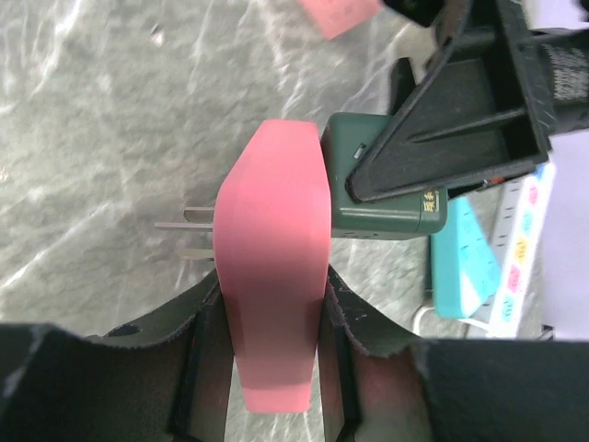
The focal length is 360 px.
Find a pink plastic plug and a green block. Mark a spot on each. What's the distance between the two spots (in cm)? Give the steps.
Pink plastic plug: at (272, 212), depth ≈ 9.4 cm
Green block: at (414, 215), depth ≈ 16.1 cm
Gap in the image plane ≈ 5.9 cm
Depth gap = 16.1 - 9.4 = 6.7 cm
Total distance = √(gap in the image plane² + depth gap²) = √(5.9² + 6.7²) = 8.9 cm
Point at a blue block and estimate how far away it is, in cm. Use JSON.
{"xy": [465, 267], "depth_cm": 37.8}
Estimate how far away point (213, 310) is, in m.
0.09
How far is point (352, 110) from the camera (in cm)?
33.3
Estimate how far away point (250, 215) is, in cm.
9.4
